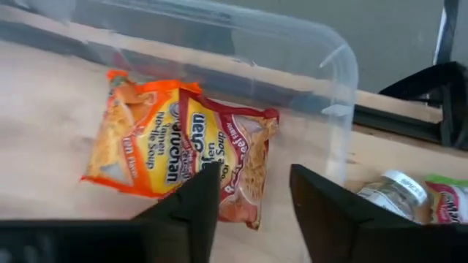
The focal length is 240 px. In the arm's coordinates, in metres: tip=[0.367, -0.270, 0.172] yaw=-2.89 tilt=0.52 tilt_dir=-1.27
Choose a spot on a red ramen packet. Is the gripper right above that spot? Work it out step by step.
Red ramen packet: at (234, 164)
Going straight down, the gripper lands at: (248, 172)
Offset right in the image: about -0.014 m
Offset up in the image: about 0.007 m
Image right, in the arm's axes = (cos(yaw), sin(yaw)) = (cos(-2.89), sin(-2.89)) = (-0.969, -0.249)
Image up, in the arm's axes = (-sin(yaw), cos(yaw)) = (0.249, -0.969)
Move = offset right * image right + offset up * image up = -0.014 * (-0.969, -0.249) + 0.007 * (0.249, -0.969) = (0.015, -0.003) m
New position = tip + move = (0.367, -0.270) + (0.015, -0.003) = (0.382, -0.273) m
Distance to move = sqrt(0.015^2 + (-0.003)^2) = 0.015 m
Lined up (within 0.02 m)? 0.015 < 0.02, so yes
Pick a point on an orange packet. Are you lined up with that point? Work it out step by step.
Orange packet: at (135, 153)
Going straight down, the gripper lands at: (248, 172)
Offset right in the image: about -0.115 m
Offset up in the image: about 0.018 m
Image right, in the arm's axes = (cos(yaw), sin(yaw)) = (cos(-2.89), sin(-2.89)) = (-0.969, -0.249)
Image up, in the arm's axes = (-sin(yaw), cos(yaw)) = (0.249, -0.969)
Move = offset right * image right + offset up * image up = -0.115 * (-0.969, -0.249) + 0.018 * (0.249, -0.969) = (0.116, 0.011) m
New position = tip + move = (0.367, -0.270) + (0.116, 0.011) = (0.483, -0.259) m
Distance to move = sqrt(0.116^2 + 0.011^2) = 0.117 m
Lined up (within 0.02 m)? 0.117 >= 0.02, so no
